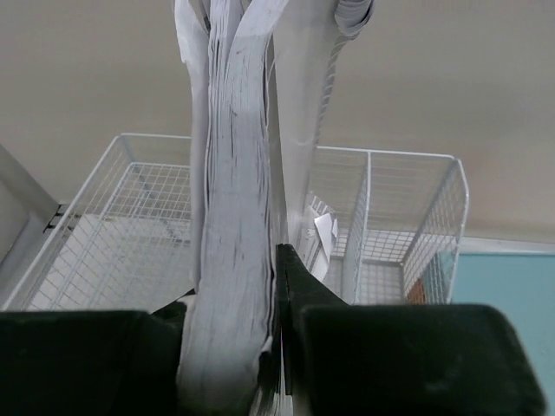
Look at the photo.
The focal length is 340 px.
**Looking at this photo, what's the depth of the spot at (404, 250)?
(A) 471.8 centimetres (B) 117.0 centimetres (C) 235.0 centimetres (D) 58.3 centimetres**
D

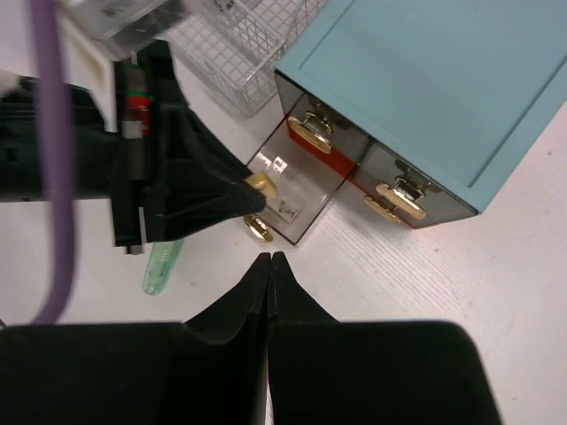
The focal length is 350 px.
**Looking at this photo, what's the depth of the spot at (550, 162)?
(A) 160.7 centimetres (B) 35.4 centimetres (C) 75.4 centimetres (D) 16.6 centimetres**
B

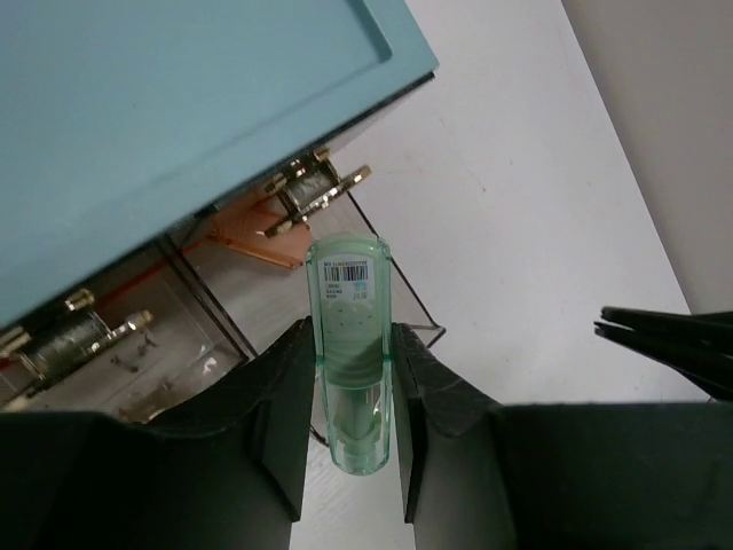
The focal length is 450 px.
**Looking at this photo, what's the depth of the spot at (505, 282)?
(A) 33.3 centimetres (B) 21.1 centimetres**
A

